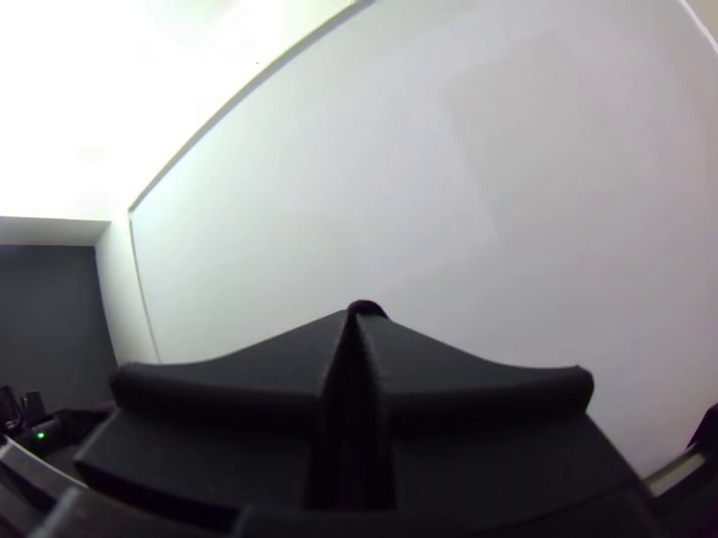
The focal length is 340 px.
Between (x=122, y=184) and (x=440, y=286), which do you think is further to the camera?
(x=122, y=184)

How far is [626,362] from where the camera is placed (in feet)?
1.513

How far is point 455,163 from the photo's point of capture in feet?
1.928

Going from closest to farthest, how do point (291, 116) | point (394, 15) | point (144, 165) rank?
1. point (394, 15)
2. point (291, 116)
3. point (144, 165)

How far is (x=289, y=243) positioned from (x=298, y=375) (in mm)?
741

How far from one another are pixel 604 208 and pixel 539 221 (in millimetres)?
125

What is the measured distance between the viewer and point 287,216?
771mm

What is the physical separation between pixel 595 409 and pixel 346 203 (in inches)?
25.78

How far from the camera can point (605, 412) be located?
47.7 cm

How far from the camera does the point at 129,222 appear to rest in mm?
1197

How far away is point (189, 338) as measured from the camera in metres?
0.994

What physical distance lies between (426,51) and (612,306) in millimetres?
611

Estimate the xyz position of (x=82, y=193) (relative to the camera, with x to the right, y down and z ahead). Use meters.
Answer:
(-1.365, -0.322, 1.250)

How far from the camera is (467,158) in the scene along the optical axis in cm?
57.7

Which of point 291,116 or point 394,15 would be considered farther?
point 291,116

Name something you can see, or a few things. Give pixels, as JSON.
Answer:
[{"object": "dark cloth", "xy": [367, 308]}]

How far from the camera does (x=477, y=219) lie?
1.895 ft

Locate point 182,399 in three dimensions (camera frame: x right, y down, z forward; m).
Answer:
(-0.023, 0.018, 0.039)
